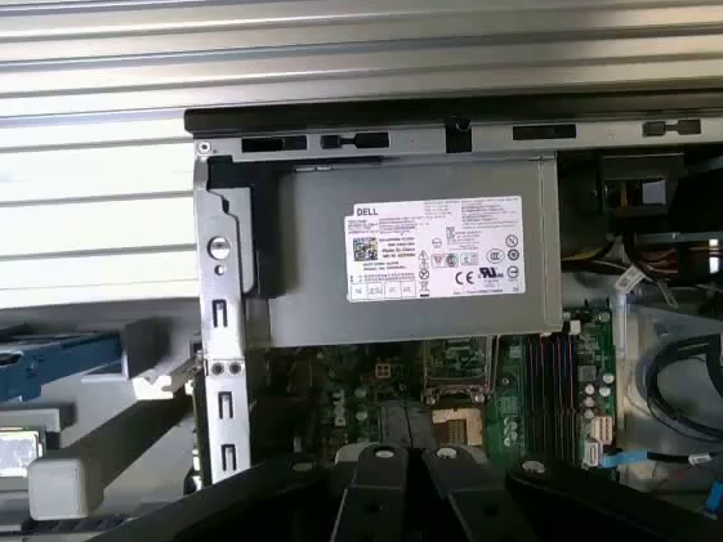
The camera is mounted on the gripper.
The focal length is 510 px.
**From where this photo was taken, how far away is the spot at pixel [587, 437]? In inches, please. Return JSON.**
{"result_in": 14.3}

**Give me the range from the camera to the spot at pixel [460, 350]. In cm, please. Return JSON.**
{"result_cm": 36.6}

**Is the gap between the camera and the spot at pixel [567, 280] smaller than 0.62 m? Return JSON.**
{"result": true}

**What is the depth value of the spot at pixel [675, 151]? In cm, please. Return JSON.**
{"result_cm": 21.9}

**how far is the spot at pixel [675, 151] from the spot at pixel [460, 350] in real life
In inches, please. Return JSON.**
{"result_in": 7.7}

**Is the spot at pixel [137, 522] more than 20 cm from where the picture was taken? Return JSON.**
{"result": false}

